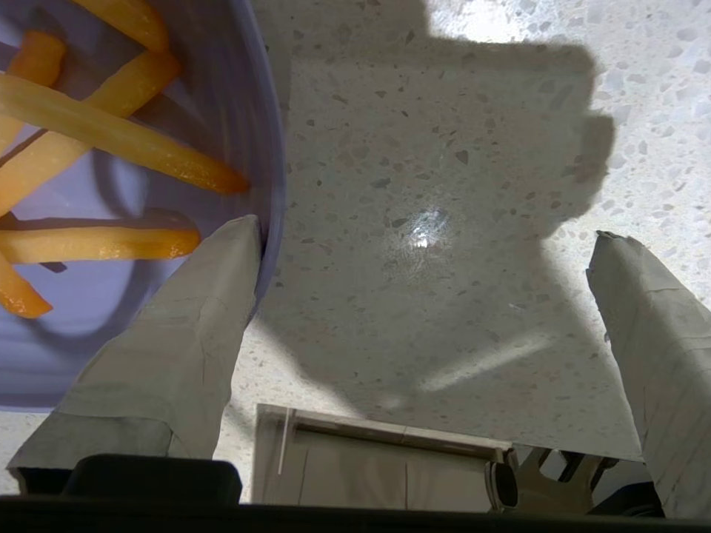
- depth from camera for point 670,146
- ~13 cm
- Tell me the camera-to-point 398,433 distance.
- ~21 cm
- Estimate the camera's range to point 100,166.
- ~14 cm
